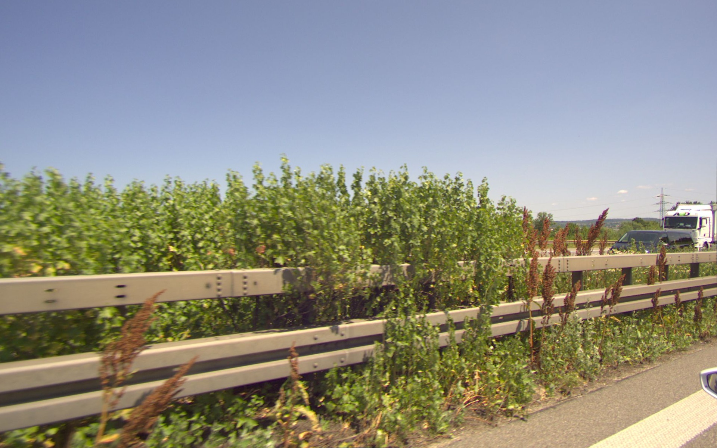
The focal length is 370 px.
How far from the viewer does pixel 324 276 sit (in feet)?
8.69

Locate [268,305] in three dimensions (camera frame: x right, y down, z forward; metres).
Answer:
(-0.84, 0.69, 3.35)

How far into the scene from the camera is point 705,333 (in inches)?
210

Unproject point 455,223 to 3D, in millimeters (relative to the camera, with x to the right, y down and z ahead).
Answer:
(868, -27, 3376)

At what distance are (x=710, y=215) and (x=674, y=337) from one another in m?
36.4

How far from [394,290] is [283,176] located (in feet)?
4.82

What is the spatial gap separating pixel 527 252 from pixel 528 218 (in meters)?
0.52

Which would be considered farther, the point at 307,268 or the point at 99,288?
the point at 307,268

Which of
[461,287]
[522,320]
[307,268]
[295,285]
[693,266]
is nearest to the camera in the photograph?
[295,285]

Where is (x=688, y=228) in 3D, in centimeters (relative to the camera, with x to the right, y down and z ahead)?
(2713, 16, 3049)

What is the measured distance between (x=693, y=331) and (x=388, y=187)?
203 inches

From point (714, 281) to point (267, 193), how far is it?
292 inches

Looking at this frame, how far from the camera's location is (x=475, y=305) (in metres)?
3.87

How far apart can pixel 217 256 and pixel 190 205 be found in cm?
68

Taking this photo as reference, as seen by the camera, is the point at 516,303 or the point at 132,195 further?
the point at 516,303

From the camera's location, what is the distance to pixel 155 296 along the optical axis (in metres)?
2.35

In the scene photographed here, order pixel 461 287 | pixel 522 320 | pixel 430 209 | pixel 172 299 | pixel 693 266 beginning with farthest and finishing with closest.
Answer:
pixel 693 266
pixel 522 320
pixel 461 287
pixel 430 209
pixel 172 299

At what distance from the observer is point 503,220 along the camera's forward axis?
161 inches

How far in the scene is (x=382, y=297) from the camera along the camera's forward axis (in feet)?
10.5

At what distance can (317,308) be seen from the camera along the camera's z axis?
282 centimetres

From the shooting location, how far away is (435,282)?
3406 mm

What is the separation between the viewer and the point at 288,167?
3.24 metres

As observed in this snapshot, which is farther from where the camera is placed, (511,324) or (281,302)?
(511,324)
